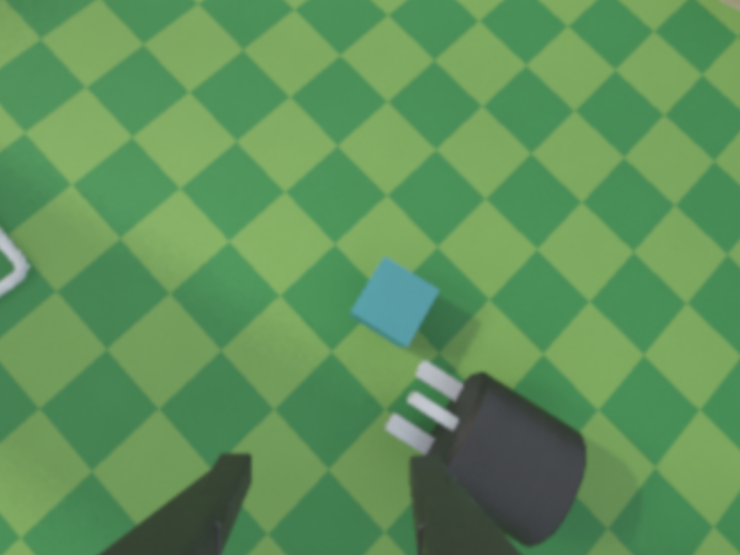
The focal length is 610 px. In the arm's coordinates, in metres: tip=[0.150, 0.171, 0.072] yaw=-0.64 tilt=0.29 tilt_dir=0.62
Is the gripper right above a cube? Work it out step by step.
Cube: at (392, 303)
Spot straight below the gripper: (325, 425)
Gap right in the picture: about 0.023 m
Gap up in the picture: about 0.045 m
Picture right, in the arm's axes = (cos(yaw), sin(yaw)) = (cos(-0.64), sin(-0.64)) = (0.802, -0.597)
Picture up, in the arm's axes = (-sin(yaw), cos(yaw)) = (0.597, 0.802)
Move = gap right * picture right + gap up * picture up = 0.023 * (0.802, -0.597) + 0.045 * (0.597, 0.802) = (0.045, 0.022) m
Target = tip + move = (0.150, 0.171) + (0.045, 0.022) = (0.195, 0.193) m
Length of the move = sqrt(0.045^2 + 0.022^2) = 0.050 m
Lined up (within 0.02 m)? 0.050 >= 0.02, so no
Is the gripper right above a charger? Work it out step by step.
Charger: at (500, 452)
Spot straight below the gripper: (325, 425)
Gap right in the picture: about 0.056 m
Gap up in the picture: about -0.003 m
Picture right, in the arm's axes = (cos(yaw), sin(yaw)) = (cos(-0.64), sin(-0.64)) = (0.802, -0.597)
Picture up, in the arm's axes = (-sin(yaw), cos(yaw)) = (0.597, 0.802)
Move = gap right * picture right + gap up * picture up = 0.056 * (0.802, -0.597) + (-0.003) * (0.597, 0.802) = (0.043, -0.036) m
Target = tip + move = (0.150, 0.171) + (0.043, -0.036) = (0.193, 0.135) m
Length of the move = sqrt(0.043^2 + (-0.036)^2) = 0.056 m
Lined up (within 0.02 m)? 0.056 >= 0.02, so no
